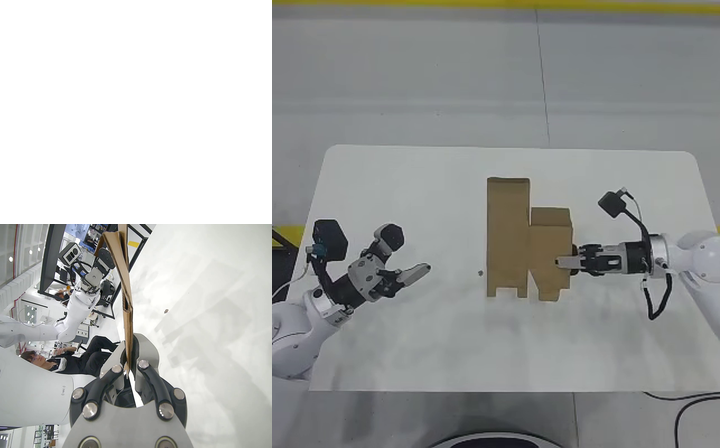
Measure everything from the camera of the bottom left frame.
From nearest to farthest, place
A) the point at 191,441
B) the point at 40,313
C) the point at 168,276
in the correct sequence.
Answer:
1. the point at 191,441
2. the point at 168,276
3. the point at 40,313

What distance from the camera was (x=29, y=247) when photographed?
335.6 cm

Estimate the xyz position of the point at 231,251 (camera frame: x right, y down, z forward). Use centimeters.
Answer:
(20.0, -17.3, 17.6)

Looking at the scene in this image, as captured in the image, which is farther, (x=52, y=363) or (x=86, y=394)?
(x=52, y=363)

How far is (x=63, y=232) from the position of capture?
2.539ft

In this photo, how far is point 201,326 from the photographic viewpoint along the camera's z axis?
20.5 cm

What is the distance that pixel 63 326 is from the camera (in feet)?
1.806

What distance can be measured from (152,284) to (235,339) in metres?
0.304

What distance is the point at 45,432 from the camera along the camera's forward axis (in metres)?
3.095

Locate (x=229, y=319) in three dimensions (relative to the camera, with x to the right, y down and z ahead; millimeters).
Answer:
(172, -32, 167)

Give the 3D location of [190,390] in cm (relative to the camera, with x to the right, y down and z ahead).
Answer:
(11.7, 10.4, 19.9)

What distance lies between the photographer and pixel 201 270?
22.4 cm

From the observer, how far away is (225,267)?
18.3 centimetres

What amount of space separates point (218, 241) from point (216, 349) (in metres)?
0.245

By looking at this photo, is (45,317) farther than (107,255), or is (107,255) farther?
(45,317)

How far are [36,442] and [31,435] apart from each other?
10.99 inches

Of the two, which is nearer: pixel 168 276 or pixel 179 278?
pixel 179 278

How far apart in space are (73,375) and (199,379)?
0.522m

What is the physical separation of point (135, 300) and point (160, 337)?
23.5 cm

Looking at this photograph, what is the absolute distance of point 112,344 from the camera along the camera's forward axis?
4.052 feet

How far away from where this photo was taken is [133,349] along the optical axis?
10.5 centimetres

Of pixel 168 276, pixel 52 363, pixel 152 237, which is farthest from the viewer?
pixel 52 363

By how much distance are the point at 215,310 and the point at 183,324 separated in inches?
2.68
